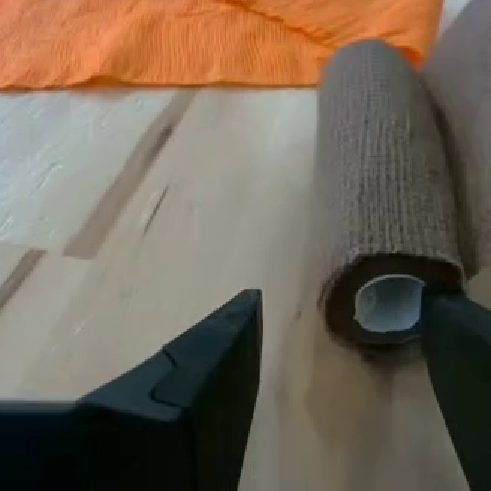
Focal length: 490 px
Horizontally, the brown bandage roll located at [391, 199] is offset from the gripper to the right.
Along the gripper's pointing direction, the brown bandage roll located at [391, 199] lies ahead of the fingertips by 12mm.
